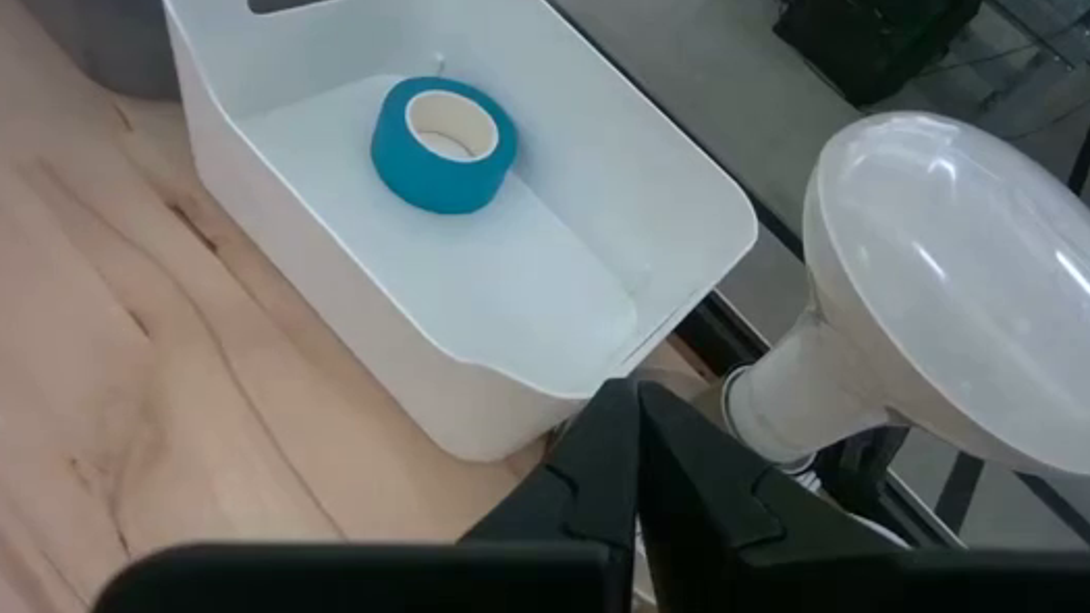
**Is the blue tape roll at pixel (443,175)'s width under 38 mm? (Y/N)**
N

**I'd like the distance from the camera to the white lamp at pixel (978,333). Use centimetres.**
12.8

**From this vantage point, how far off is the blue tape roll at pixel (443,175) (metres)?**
0.287

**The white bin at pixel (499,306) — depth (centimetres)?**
29.2

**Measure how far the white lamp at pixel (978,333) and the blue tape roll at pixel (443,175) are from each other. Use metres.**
0.215

